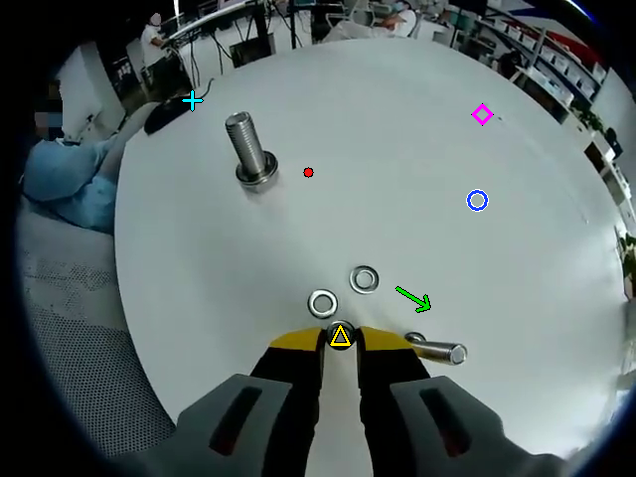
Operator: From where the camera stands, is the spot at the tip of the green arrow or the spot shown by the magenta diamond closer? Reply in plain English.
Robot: Between the spot at the tip of the green arrow and the spot shown by the magenta diamond, the lens is nearest to the spot at the tip of the green arrow.
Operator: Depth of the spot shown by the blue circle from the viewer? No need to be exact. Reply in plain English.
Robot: Measured from the camera, the spot shown by the blue circle is 6 in away.
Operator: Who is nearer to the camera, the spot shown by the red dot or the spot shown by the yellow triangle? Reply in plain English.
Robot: Between the spot shown by the red dot and the spot shown by the yellow triangle, the lens is nearest to the spot shown by the yellow triangle.
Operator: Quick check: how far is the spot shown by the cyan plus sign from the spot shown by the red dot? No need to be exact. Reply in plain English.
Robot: The segment joining the spot shown by the cyan plus sign and the spot shown by the red dot has a length of 12 in.
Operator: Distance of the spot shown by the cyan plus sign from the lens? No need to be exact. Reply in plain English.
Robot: Relative to the camera, the spot shown by the cyan plus sign sits at a depth of 10 in.
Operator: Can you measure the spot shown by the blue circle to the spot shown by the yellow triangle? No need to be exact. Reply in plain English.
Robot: The spot shown by the blue circle and the spot shown by the yellow triangle sit about 6 in from each other.
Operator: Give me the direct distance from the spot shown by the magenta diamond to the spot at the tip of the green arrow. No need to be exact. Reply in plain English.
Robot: The 3D distance between the spot shown by the magenta diamond and the spot at the tip of the green arrow comes to 13 in.
